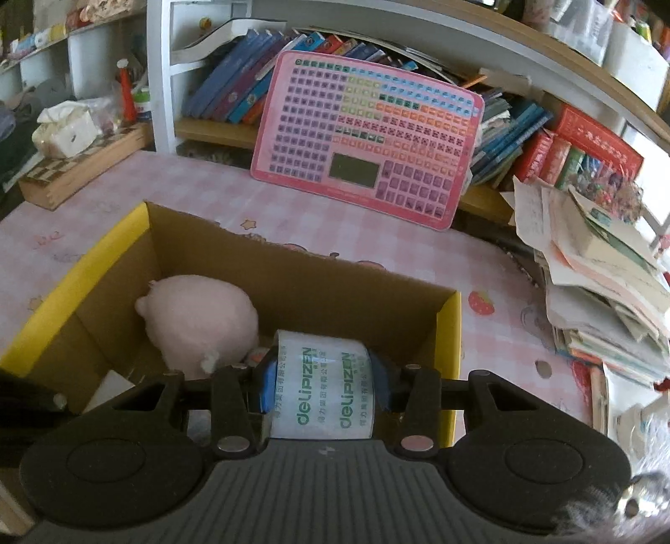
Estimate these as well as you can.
> Nearer to camera: the bookshelf at x=218, y=130, or the table at x=218, y=201?
the table
> Looking at this photo, what's the depth of the wooden tray at x=80, y=168 (cm)? A rough figure will do.
39 cm
> the open cardboard box at x=293, y=268 or pixel x=588, y=205 nearer to camera
the open cardboard box at x=293, y=268
> Determine the distance from the bookshelf at x=218, y=130 to the wooden tray at x=80, y=168. Answer in cm. A rough figure will do.
27 cm
> If I drew a straight line from the open cardboard box at x=293, y=268 to the table at x=218, y=201, how long would it be (cm)? A rough figure will do.
27 cm
> I'd like to know the distance between the pink keyboard toy at x=369, y=138 and pixel x=520, y=314. Answer in cm. A rough figure will do.
32 cm
> what's the real distance pixel x=263, y=32 to pixel x=336, y=245
Answer in cm. A rough figure will do.
40 cm
> Where along the depth axis is pixel x=87, y=352, counting from the camera (cm)? A rough figure will do.
18 cm
